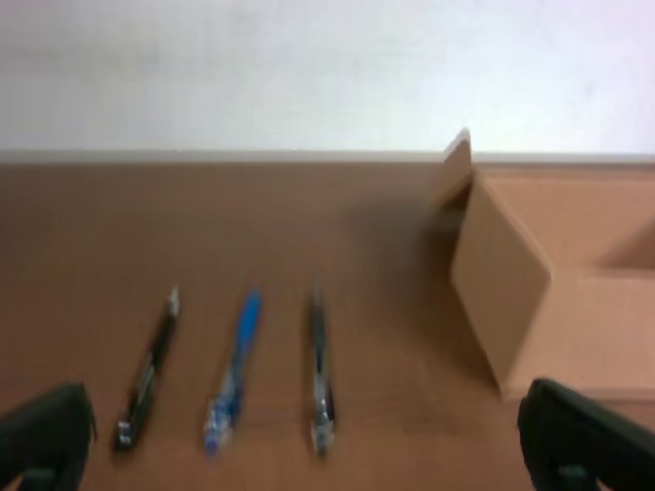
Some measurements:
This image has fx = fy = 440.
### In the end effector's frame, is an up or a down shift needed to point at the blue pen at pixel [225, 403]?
Down

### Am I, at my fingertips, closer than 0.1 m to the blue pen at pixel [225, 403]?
No

